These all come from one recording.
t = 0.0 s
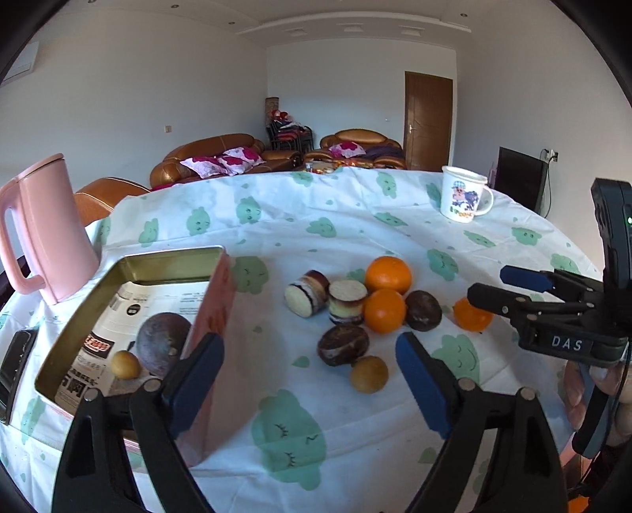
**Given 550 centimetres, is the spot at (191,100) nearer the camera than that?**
Yes.

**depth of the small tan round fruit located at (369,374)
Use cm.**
14.3

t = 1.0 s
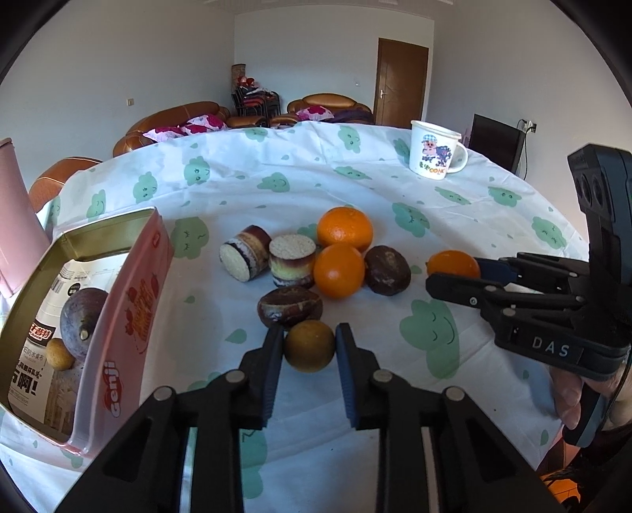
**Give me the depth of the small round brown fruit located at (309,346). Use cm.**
10.8

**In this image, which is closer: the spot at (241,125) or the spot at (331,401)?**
spot at (331,401)

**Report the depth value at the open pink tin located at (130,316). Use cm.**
11.9

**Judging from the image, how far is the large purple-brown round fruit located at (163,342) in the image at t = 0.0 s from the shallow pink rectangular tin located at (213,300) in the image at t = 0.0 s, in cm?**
6.0

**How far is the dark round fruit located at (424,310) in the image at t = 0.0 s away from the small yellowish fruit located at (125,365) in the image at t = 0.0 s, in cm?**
25.1

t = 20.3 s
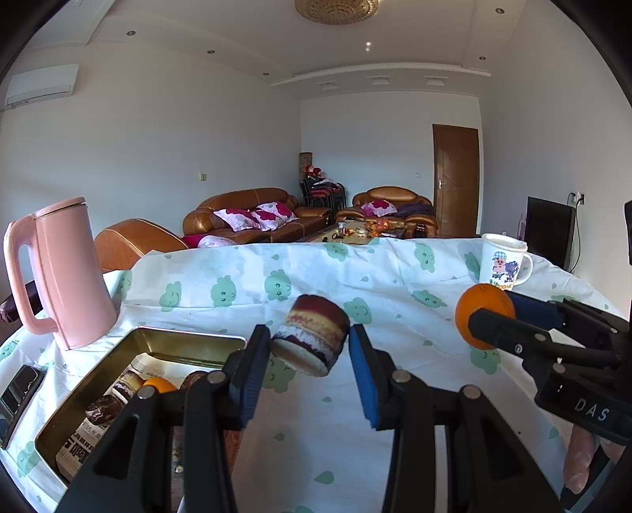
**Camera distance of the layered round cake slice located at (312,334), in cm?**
10.5

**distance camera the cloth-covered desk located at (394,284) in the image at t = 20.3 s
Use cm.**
40.8

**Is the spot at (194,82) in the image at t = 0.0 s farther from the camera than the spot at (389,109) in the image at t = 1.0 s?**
No.

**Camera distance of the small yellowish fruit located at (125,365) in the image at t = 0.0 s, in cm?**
13.7

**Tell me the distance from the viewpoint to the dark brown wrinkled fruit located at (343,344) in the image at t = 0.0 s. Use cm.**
15.8

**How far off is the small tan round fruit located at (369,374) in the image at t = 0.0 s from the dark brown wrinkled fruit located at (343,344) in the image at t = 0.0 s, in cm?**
2.8

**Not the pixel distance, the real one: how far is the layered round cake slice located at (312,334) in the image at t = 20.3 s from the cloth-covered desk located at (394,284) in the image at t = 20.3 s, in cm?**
33.8

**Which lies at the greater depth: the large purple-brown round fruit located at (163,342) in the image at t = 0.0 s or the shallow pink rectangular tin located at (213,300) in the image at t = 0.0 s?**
shallow pink rectangular tin

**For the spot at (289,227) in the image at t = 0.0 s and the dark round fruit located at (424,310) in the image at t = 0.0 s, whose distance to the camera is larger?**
spot at (289,227) in the image at t = 0.0 s

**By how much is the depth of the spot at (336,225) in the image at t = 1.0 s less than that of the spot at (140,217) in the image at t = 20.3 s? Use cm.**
178.7

